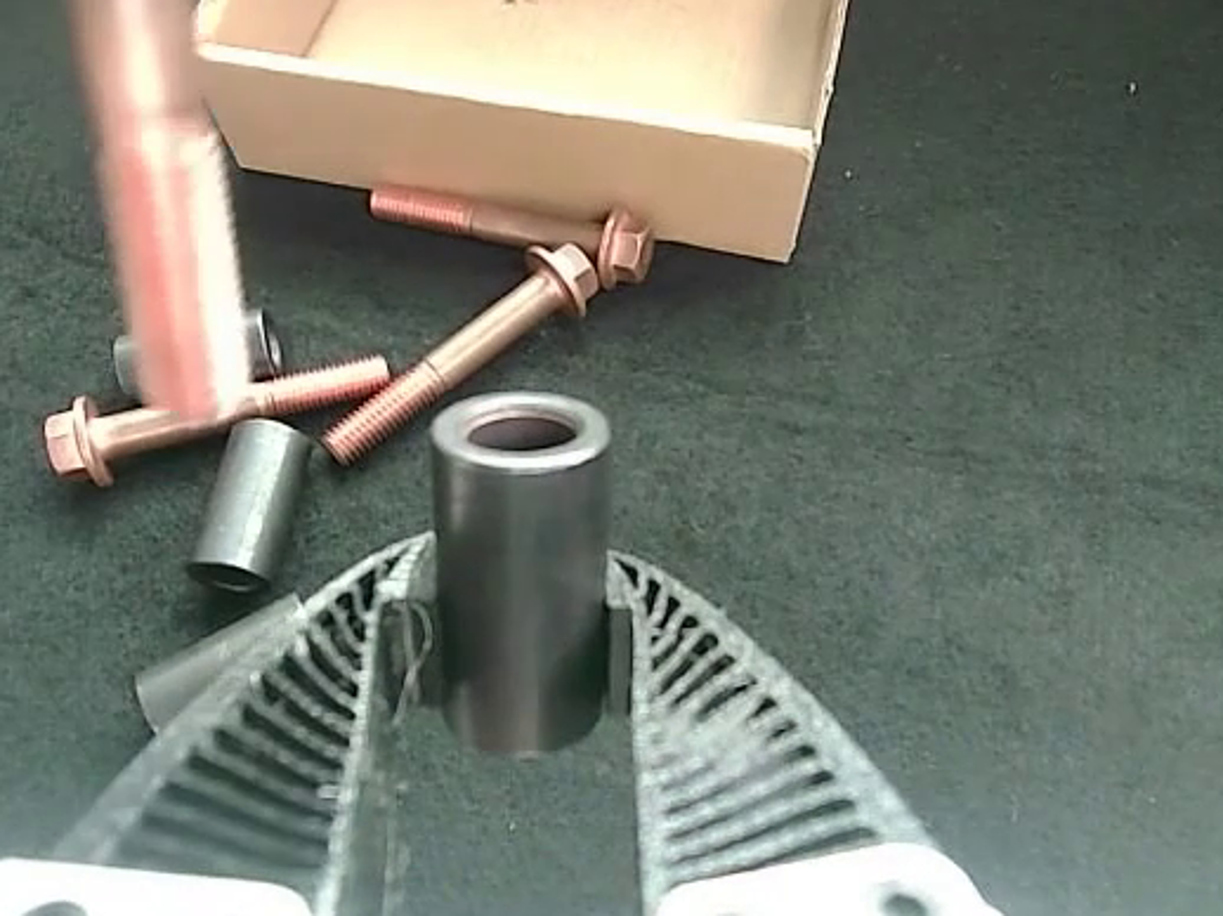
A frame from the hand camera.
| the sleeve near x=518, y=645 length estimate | 4 cm. |
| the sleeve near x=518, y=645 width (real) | 2 cm. |
